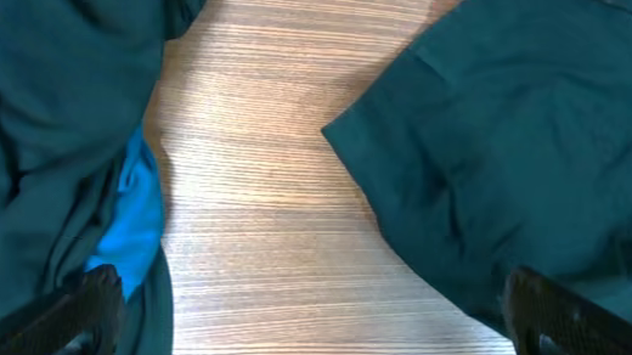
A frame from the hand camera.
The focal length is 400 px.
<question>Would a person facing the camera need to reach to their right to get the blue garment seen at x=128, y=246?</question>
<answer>Yes</answer>
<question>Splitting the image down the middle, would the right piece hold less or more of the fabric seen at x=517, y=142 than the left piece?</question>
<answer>More</answer>
